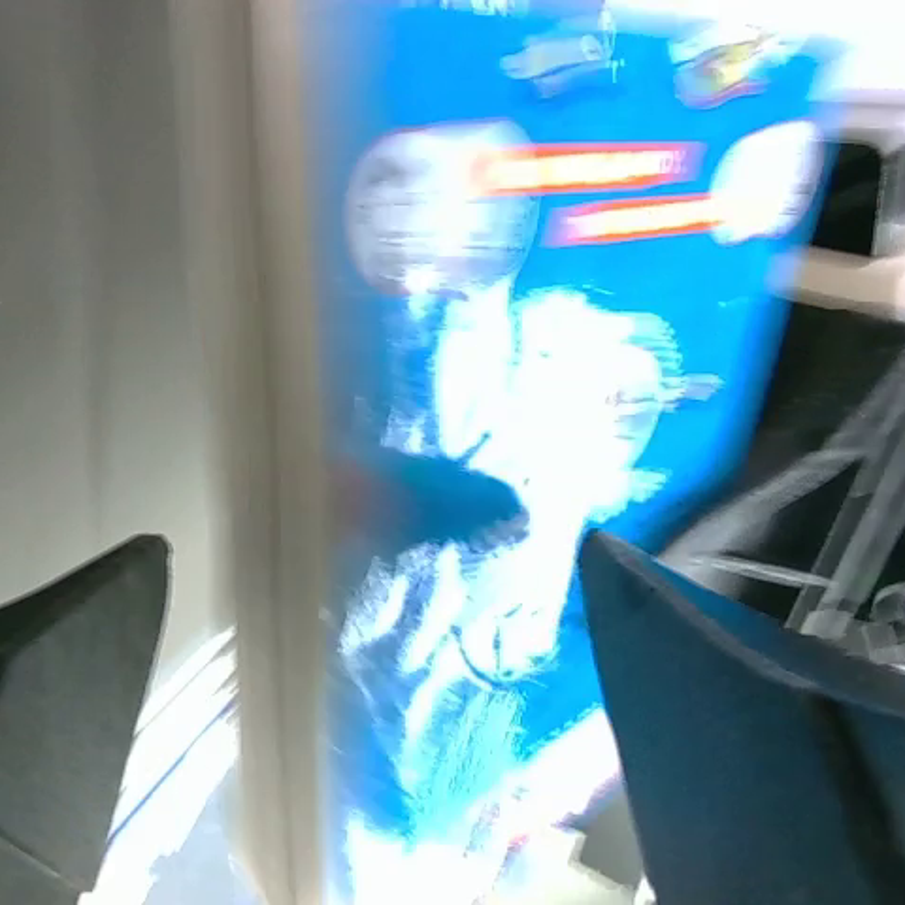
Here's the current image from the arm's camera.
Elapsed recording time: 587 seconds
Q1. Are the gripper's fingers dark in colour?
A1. Yes, the gripper's fingers are dark.

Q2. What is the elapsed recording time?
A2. The elapsed recording time is 587 seconds.

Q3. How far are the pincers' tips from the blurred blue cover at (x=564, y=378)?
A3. 5.1 cm

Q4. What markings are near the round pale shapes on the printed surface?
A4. Red-edged bands with bright centres

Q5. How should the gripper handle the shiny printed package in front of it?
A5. Close on it gently so the packaging isn't crushed or torn.

